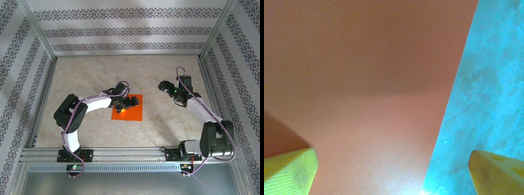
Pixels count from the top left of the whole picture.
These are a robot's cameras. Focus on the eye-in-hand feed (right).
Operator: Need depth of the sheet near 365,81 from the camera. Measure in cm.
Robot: 9.6
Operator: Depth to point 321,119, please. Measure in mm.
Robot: 89
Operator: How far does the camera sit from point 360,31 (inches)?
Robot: 3.4
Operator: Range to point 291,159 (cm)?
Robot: 7.5
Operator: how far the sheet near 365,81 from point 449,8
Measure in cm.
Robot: 8.0
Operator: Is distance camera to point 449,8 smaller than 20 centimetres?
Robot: yes
